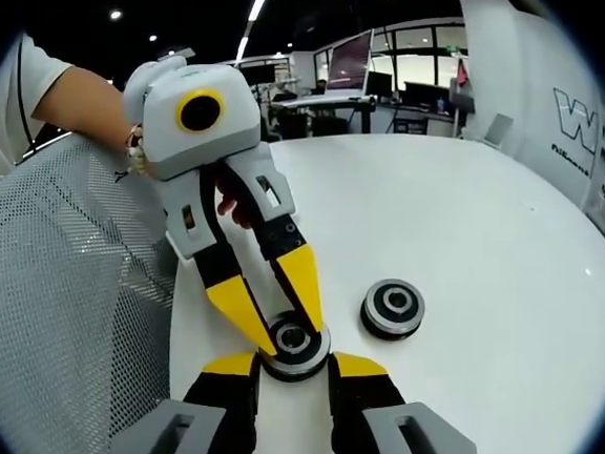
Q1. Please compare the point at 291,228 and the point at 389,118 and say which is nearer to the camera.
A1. the point at 291,228

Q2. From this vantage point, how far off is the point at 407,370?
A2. 10.5 cm

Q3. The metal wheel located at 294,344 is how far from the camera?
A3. 11.2 cm

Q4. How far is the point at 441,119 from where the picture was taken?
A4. 168.2 cm

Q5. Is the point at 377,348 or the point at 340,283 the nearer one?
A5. the point at 377,348

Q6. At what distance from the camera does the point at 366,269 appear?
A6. 17.8 cm

